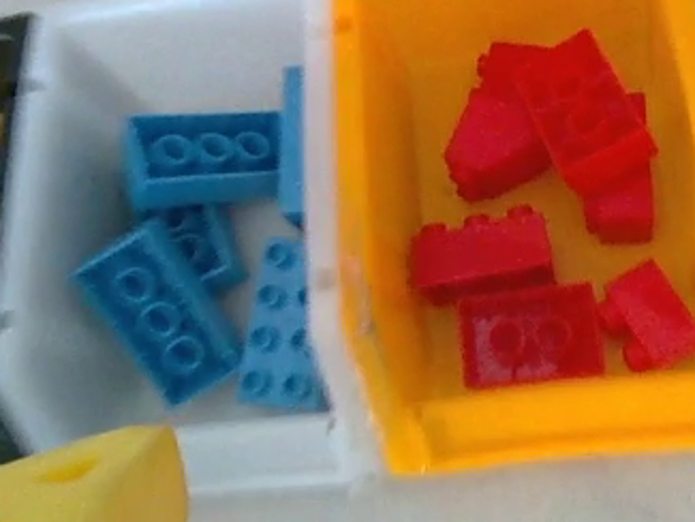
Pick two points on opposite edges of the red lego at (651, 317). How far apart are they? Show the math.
True span ≈ 2.1 cm
Edge pixels: (625, 335), (679, 299)
Span in the image = √((679 − 625)² + (335 − 299)²) = 65 px
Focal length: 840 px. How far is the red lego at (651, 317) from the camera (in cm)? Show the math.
Distance = focal length × true span / span in the image = 840 × 2.1 / 65 = 27.1 cm
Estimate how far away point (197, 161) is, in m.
0.33
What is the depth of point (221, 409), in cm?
32.1
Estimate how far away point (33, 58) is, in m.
0.32
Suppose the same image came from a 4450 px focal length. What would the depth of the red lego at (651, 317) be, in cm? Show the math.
Distance = focal length × true span / span in the image = 4450 × 2.1 / 65 = 143.8 cm
